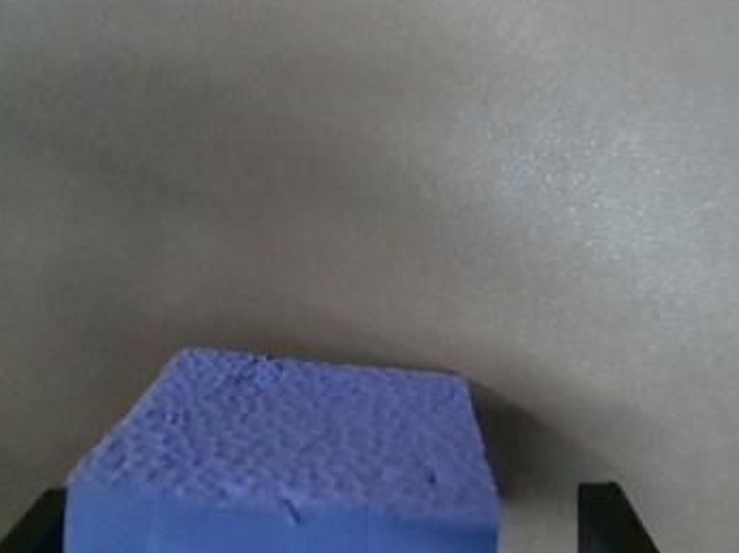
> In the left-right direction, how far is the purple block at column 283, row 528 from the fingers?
left by 0.003 m
